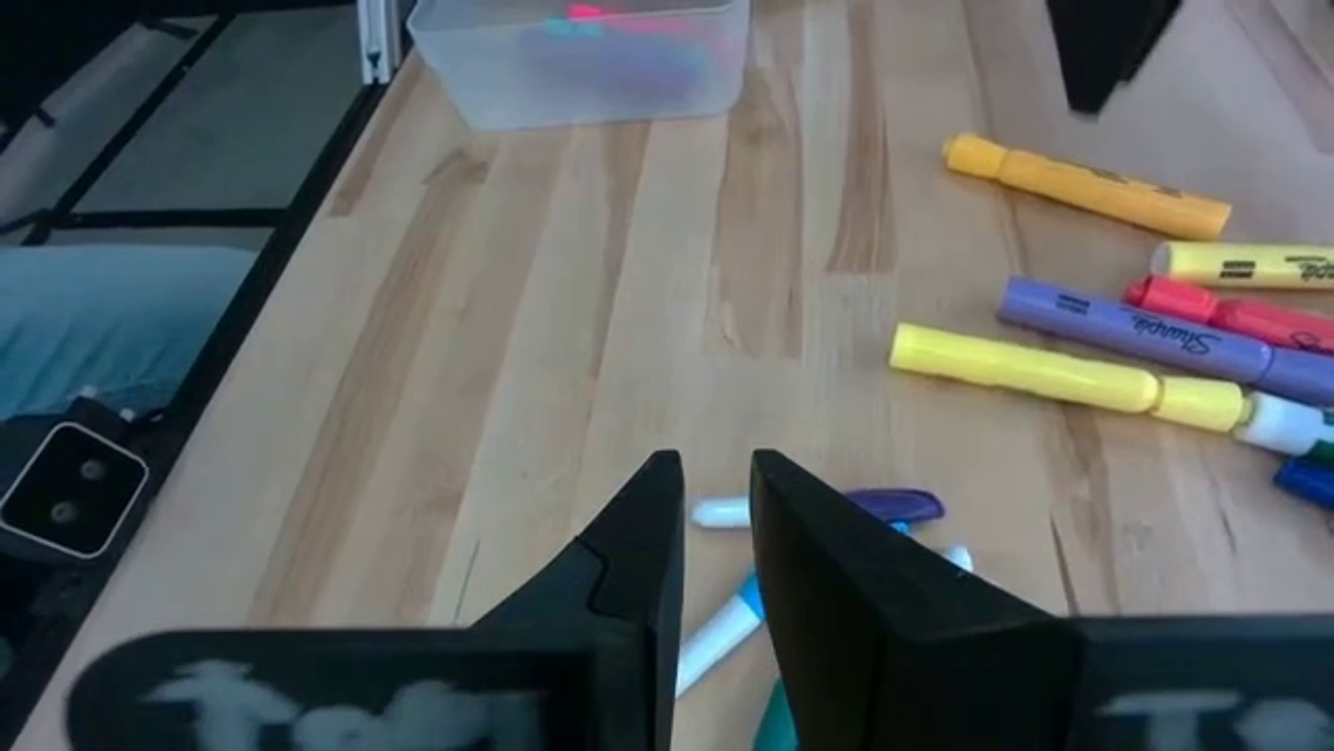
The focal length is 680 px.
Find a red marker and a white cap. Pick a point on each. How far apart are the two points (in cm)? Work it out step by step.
Red marker: at (1295, 330), depth ≈ 25.2 cm
White cap: at (1285, 426), depth ≈ 23.1 cm
Difference in the image plane ≈ 4.1 cm
Depth difference = 25.2 - 23.1 = 2.1 cm
Total distance = sqrt(difference in the image plane^2 + depth difference^2) = sqrt(4.1^2 + 2.1^2) = 4.6 cm
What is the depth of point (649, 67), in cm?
36.6
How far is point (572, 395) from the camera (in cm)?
29.4
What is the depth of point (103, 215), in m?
1.764
